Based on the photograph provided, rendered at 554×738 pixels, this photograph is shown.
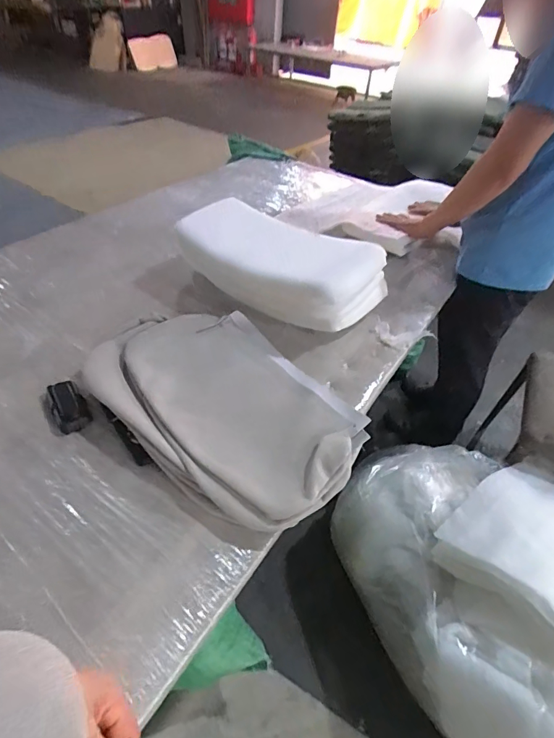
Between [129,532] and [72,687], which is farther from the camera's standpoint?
[129,532]

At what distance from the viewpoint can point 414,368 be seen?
6.148 ft

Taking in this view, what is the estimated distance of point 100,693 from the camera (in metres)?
0.335

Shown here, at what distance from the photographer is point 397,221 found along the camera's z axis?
1180 mm

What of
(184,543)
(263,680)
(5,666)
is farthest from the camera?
(263,680)

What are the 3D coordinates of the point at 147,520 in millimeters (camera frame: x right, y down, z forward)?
(-185, 216, 596)

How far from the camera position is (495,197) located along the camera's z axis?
3.061ft

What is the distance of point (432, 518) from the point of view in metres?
1.003

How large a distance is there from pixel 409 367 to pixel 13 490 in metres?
1.616

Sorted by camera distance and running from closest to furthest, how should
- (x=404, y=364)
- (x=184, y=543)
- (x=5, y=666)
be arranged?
1. (x=5, y=666)
2. (x=184, y=543)
3. (x=404, y=364)

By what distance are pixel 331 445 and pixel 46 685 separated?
44.4 centimetres

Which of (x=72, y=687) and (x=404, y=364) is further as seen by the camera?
(x=404, y=364)

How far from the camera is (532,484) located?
1097 mm

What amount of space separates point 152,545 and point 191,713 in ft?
2.520

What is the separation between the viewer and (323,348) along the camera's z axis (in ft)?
2.841

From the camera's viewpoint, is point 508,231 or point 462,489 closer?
point 508,231

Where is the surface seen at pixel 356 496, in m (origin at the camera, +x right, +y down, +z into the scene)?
(0.215, 0.344, 1.134)

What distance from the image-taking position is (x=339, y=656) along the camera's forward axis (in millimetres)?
1139

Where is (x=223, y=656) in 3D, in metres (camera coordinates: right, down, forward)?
(-0.118, 0.640, 0.933)

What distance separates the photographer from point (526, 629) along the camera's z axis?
32.73 inches

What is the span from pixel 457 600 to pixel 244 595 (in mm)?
668

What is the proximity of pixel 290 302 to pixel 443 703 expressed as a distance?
90.1 cm

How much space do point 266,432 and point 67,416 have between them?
1.086 feet
